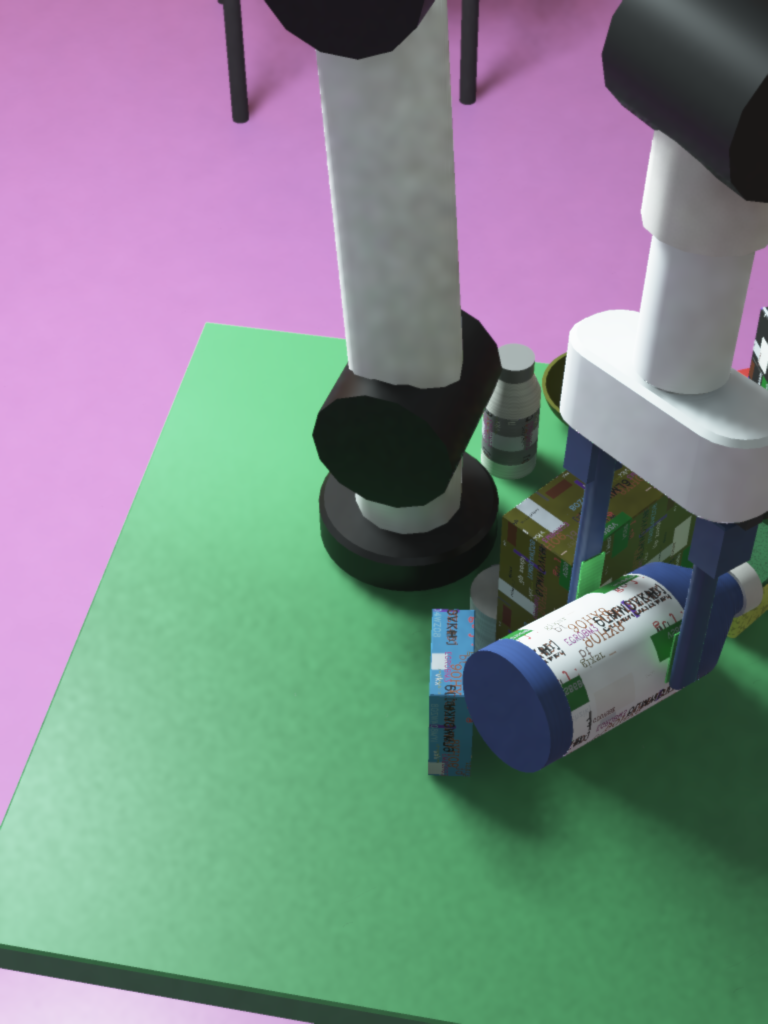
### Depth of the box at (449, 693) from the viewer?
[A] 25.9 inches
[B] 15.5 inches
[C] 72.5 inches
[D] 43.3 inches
[D]

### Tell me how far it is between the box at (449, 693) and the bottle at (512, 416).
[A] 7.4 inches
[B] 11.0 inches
[B]

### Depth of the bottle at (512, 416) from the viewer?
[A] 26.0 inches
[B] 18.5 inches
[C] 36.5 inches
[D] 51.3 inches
[D]

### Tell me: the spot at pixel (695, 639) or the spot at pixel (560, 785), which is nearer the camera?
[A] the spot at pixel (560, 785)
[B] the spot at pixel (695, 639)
[B]

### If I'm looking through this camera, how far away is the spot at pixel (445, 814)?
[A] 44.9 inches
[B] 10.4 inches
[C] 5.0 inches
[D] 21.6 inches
[A]

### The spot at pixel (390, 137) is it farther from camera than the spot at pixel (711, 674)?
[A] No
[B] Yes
[A]

